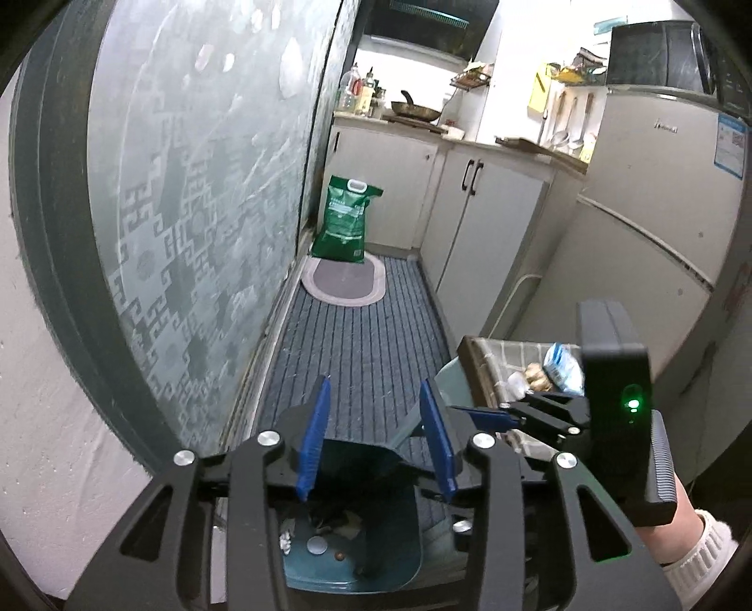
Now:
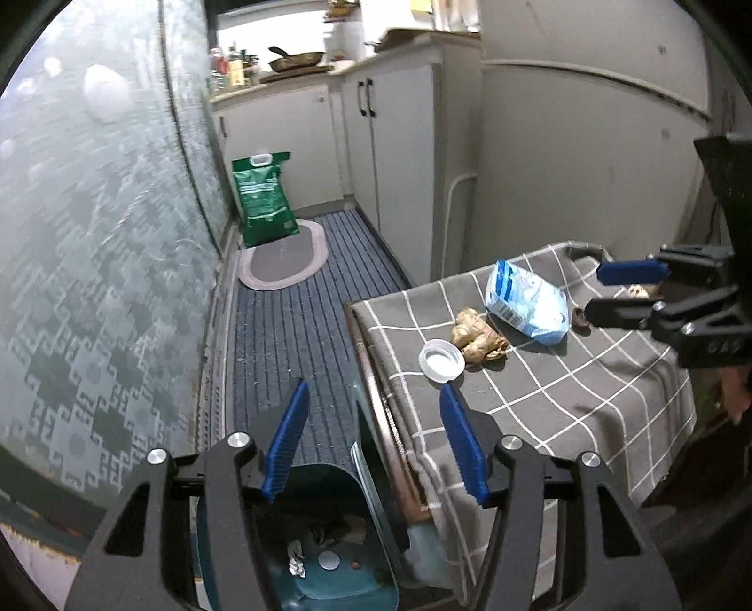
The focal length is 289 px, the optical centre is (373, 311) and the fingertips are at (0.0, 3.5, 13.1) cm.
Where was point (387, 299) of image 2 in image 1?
[491, 343]
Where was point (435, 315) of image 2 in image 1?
[514, 361]
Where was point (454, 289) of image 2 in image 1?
[527, 350]
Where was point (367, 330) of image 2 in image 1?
[484, 355]
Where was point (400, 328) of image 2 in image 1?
[497, 361]
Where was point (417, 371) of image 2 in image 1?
[507, 386]
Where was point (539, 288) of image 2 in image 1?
[573, 366]
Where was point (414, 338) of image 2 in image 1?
[504, 369]
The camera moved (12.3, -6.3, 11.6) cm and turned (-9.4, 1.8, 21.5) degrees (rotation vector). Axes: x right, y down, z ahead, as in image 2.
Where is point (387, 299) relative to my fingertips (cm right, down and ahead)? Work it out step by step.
Same point in image 1: (491, 343)
Lens distortion: too large to triangulate
Depth: about 23.0 cm
Right of the camera = (x - centre x) * depth / focal length = (387 - 373) * 23.0 / 289 = 1.1 cm
Down from the camera = (y - centre y) * depth / focal length = (299 - 311) * 23.0 / 289 = -1.0 cm
From the fingertips = (right, down, depth) - fingertips = (1.1, -1.0, 23.0) - (0.0, 3.5, 13.1) = (1.1, -4.5, 9.9) cm
Between the fingers? no
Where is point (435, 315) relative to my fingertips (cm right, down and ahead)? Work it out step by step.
Same point in image 1: (514, 361)
Lens distortion: too large to triangulate
Depth: about 22.8 cm
Right of the camera = (x - centre x) * depth / focal length = (435 - 373) * 22.8 / 289 = 4.9 cm
Down from the camera = (y - centre y) * depth / focal length = (315 - 311) * 22.8 / 289 = 0.3 cm
From the fingertips = (right, down, depth) - fingertips = (4.9, 0.3, 22.8) - (0.0, 3.5, 13.1) = (4.9, -3.2, 9.7) cm
Between the fingers? no
